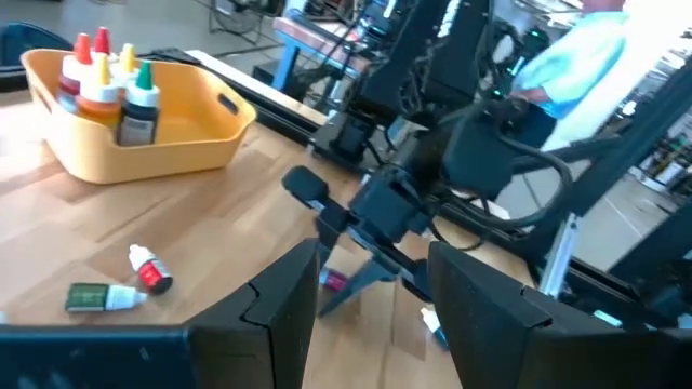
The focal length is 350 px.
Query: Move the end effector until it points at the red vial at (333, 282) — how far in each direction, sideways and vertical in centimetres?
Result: Move 2.6cm to the left and 14.7cm down to align with the red vial at (333, 282).
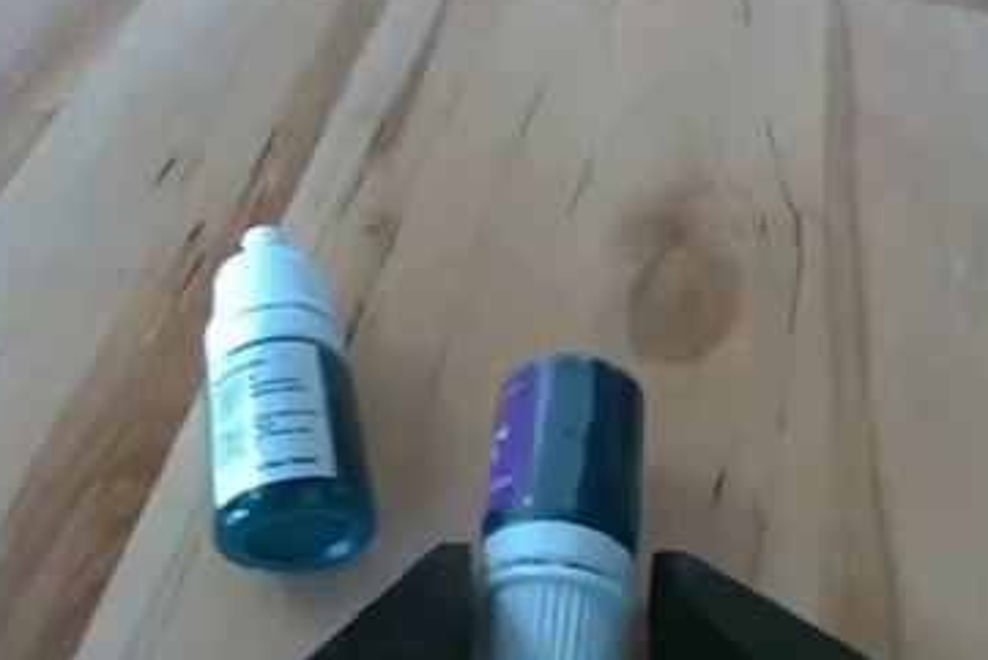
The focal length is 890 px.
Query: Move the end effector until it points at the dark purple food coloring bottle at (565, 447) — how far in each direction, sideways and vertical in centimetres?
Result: Move 0.2cm to the left and 1.9cm up to align with the dark purple food coloring bottle at (565, 447).
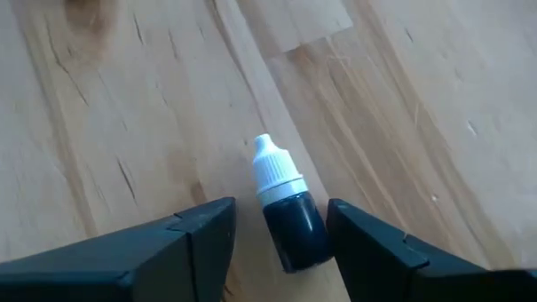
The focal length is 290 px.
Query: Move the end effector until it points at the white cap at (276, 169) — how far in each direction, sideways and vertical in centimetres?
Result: Move 0.5cm to the left and 2.0cm up to align with the white cap at (276, 169).
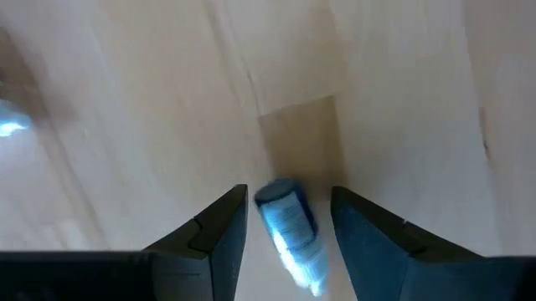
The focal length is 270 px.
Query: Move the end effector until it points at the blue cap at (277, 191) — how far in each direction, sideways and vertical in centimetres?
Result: Move 0.7cm to the left and 0.6cm up to align with the blue cap at (277, 191).
